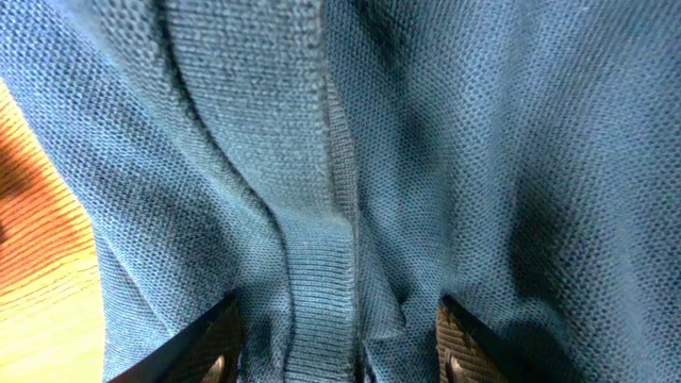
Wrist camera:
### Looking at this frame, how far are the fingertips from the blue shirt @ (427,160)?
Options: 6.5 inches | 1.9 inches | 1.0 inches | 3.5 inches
1.9 inches

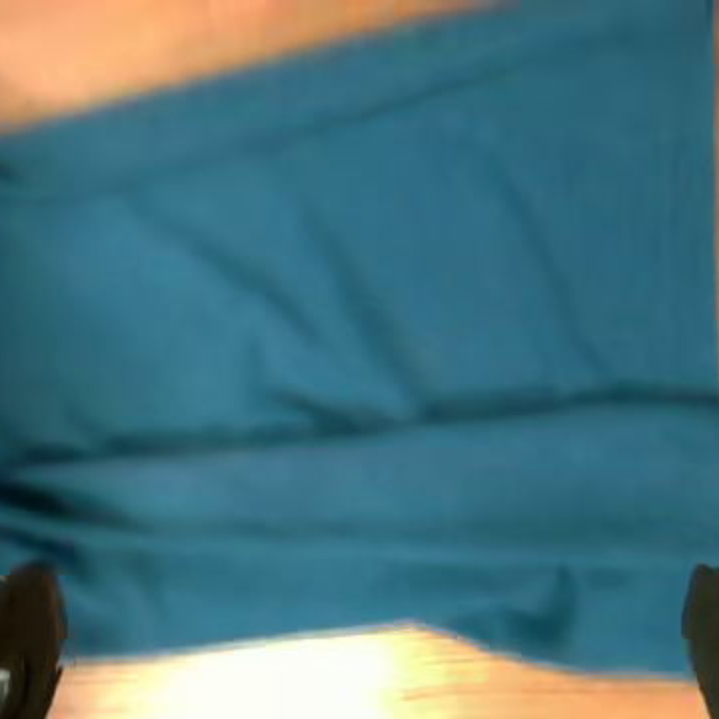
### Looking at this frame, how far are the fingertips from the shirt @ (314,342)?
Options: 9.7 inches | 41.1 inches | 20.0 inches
9.7 inches

